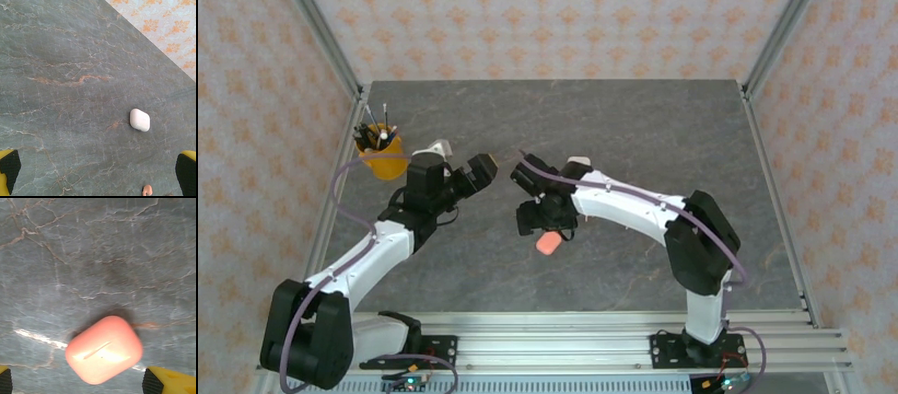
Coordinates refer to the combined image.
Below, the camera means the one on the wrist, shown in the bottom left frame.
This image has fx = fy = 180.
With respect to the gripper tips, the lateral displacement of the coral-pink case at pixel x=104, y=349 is 2.1 cm to the right.
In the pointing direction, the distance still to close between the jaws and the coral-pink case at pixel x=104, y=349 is 4.3 cm.
